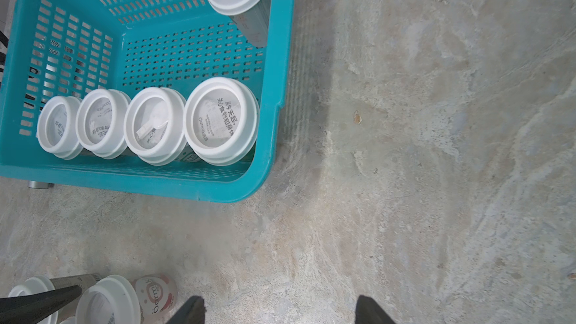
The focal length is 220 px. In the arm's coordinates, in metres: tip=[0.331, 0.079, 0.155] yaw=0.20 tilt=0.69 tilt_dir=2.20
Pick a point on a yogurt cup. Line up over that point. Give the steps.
Yogurt cup: pixel (56, 133)
Where the gripper would land: (326, 252)
Offset right in the image ≈ -0.325 m
Offset up in the image ≈ 0.130 m
Image right, in the arm's axes = (cos(yaw), sin(yaw)) = (cos(0.20), sin(0.20)) = (0.980, 0.199)
Image up, in the arm's axes = (-sin(yaw), cos(yaw)) = (-0.199, 0.980)
Move = offset right × image right + offset up × image up = -0.325 × (0.980, 0.199) + 0.130 × (-0.199, 0.980) = (-0.344, 0.063) m
Goal = tip + move = (0.331, 0.079) + (-0.344, 0.063) = (-0.013, 0.142) m
Length of the move = √((-0.344)² + 0.063²) = 0.350 m
Lined up before the move (within 0.02 m)? 0.350 ≥ 0.02, so no
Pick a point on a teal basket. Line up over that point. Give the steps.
Teal basket: pixel (130, 31)
Where the gripper would land: (326, 252)
Offset right in the image ≈ -0.299 m
Offset up in the image ≈ 0.306 m
Image right, in the arm's axes = (cos(yaw), sin(yaw)) = (cos(0.20), sin(0.20)) = (0.980, 0.199)
Image up, in the arm's axes = (-sin(yaw), cos(yaw)) = (-0.199, 0.980)
Move = offset right × image right + offset up × image up = -0.299 × (0.980, 0.199) + 0.306 × (-0.199, 0.980) = (-0.354, 0.240) m
Goal = tip + move = (0.331, 0.079) + (-0.354, 0.240) = (-0.023, 0.319) m
Length of the move = √((-0.354)² + 0.240²) = 0.428 m
Lined up before the move (within 0.02 m)? 0.428 ≥ 0.02, so no
